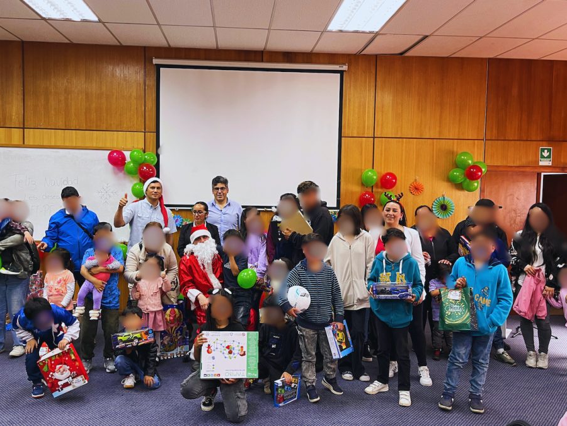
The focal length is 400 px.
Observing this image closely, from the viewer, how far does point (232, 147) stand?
17.2 feet

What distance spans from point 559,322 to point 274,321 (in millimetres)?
4227

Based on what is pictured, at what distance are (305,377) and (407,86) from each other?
13.6 ft

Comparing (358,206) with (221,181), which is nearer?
(221,181)

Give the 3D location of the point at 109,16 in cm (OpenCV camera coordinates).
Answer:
(-183, -207, 412)

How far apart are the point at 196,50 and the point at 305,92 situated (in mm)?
1526

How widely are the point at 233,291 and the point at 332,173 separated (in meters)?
2.55

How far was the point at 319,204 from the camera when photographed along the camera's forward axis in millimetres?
3685

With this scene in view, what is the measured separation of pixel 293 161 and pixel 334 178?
599mm

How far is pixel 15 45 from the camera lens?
4927 mm

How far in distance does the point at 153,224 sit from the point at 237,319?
1.11 meters

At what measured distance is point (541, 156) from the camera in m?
5.76

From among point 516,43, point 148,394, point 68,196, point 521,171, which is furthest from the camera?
point 521,171

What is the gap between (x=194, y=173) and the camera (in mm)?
5185

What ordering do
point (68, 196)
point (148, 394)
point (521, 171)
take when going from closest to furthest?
point (148, 394), point (68, 196), point (521, 171)

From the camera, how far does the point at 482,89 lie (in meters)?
5.61

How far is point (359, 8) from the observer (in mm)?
4107

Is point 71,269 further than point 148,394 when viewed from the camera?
Yes

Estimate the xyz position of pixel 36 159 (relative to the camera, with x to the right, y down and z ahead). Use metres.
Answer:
(-3.15, -0.67, 4.95)

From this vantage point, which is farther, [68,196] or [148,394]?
[68,196]

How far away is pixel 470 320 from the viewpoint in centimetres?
281

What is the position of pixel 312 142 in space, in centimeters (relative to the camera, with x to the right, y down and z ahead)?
(39, -94, 538)

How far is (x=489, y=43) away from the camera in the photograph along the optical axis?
16.2ft
